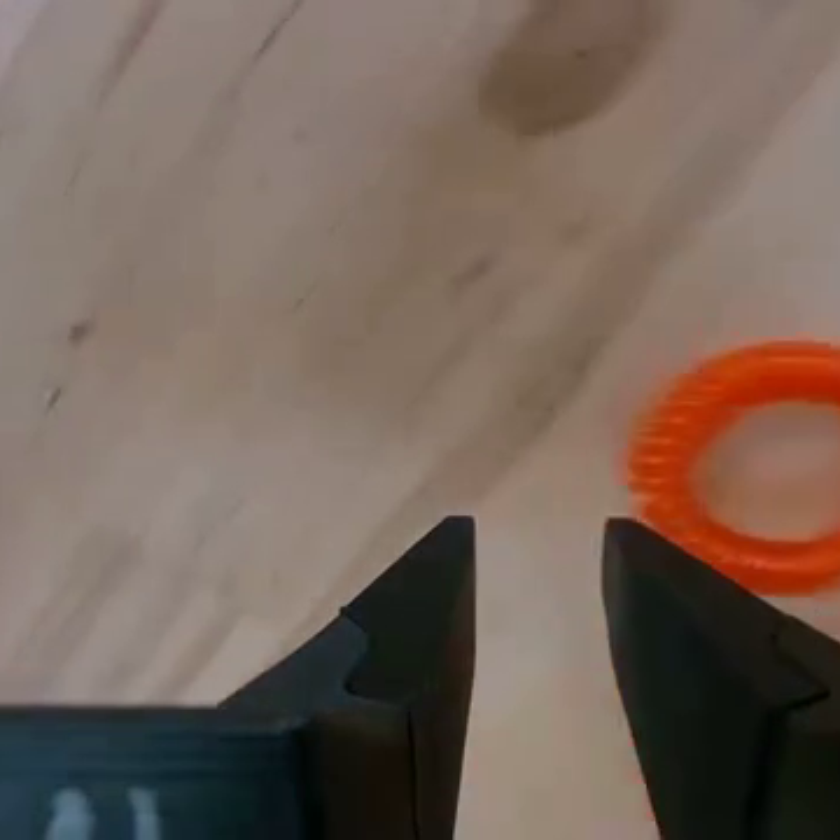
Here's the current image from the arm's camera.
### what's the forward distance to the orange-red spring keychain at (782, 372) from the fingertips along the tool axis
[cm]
2.4 cm.

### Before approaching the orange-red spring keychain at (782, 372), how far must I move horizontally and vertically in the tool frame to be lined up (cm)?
Right: 3.9 cm; up: 2.1 cm.

